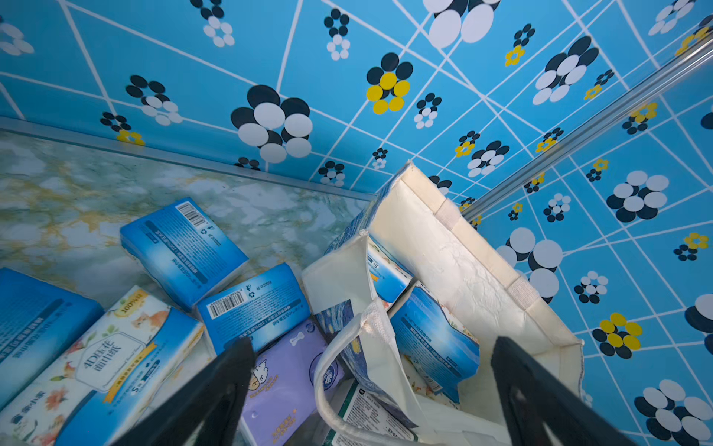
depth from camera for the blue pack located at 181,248 The camera is 0.343 m from the blue pack located at 181,248.
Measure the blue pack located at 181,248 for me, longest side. That's around 0.136 m.
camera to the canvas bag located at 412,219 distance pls Roughly 0.393 m from the viewpoint.
